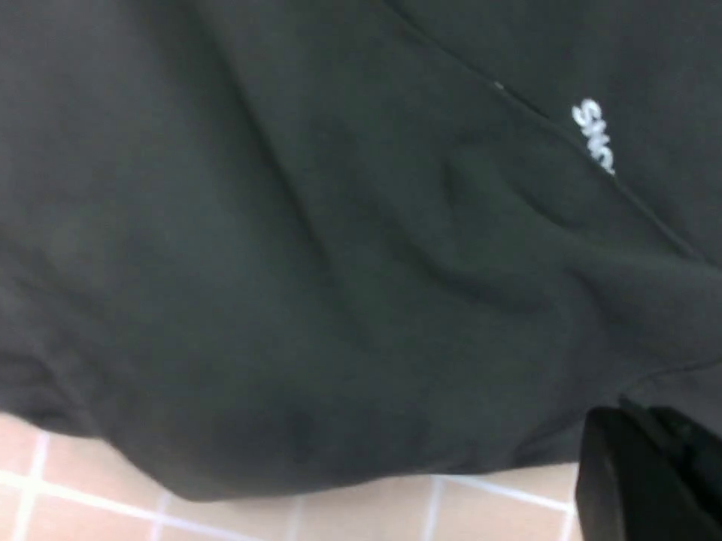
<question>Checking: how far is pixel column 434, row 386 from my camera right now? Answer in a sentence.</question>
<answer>Pixel column 434, row 386 is at a depth of 22 centimetres.</answer>
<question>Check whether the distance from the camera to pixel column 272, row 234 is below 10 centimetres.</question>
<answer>Nope.</answer>
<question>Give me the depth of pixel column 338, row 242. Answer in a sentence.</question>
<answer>From where the picture was taken, pixel column 338, row 242 is about 22 centimetres away.</answer>
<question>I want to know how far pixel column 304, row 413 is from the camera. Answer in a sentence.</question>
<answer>Measured from the camera, pixel column 304, row 413 is 23 centimetres away.</answer>
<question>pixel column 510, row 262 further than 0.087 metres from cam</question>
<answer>Yep.</answer>
